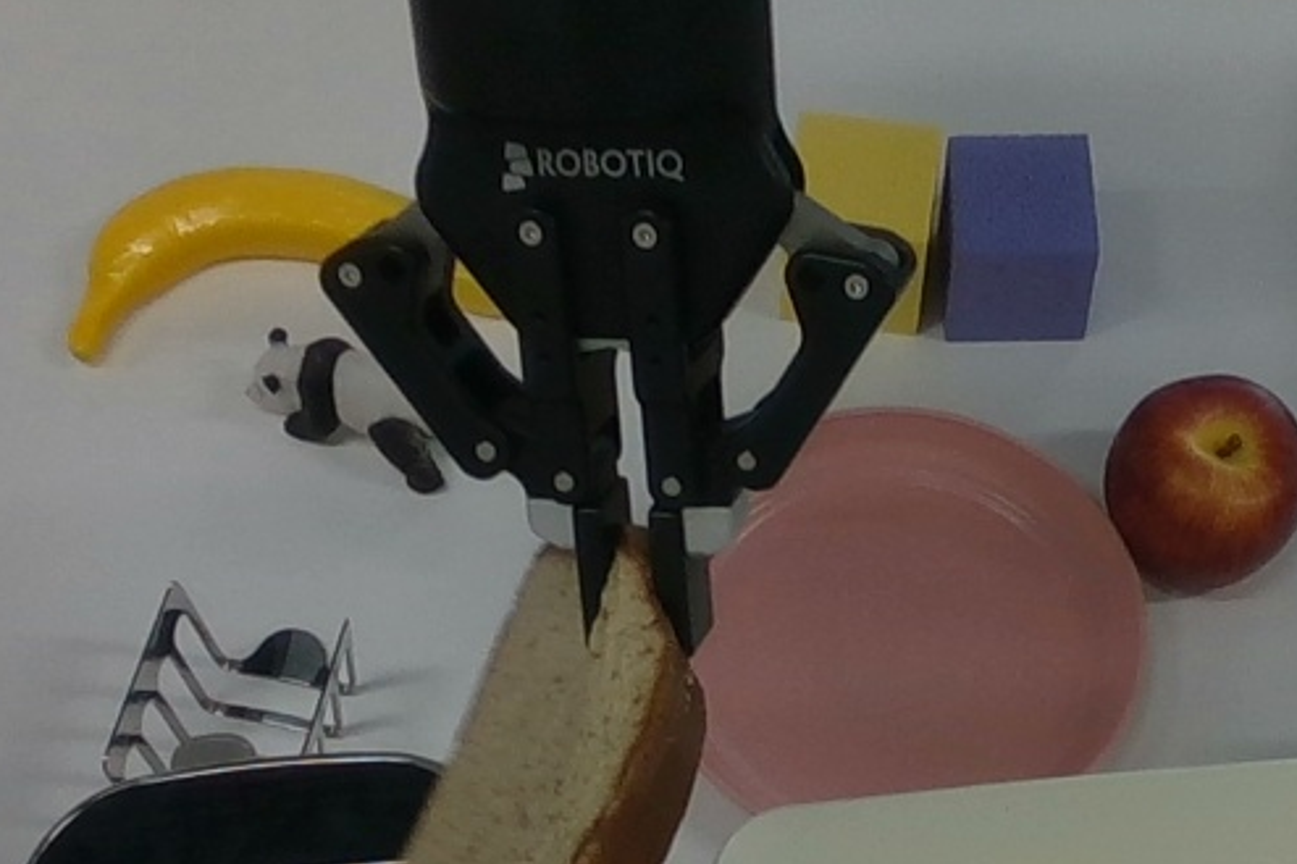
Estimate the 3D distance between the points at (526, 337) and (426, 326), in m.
0.028
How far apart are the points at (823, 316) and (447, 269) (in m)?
0.090
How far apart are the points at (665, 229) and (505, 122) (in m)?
0.040
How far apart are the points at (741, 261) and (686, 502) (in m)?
0.057
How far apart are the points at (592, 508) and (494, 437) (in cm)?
2.7
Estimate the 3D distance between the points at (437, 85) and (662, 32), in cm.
5.0
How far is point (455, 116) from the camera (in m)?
0.473
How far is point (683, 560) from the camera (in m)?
0.534
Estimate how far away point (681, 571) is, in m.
0.533
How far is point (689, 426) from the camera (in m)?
0.513
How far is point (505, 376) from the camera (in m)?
0.540
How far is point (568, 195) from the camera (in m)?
0.495
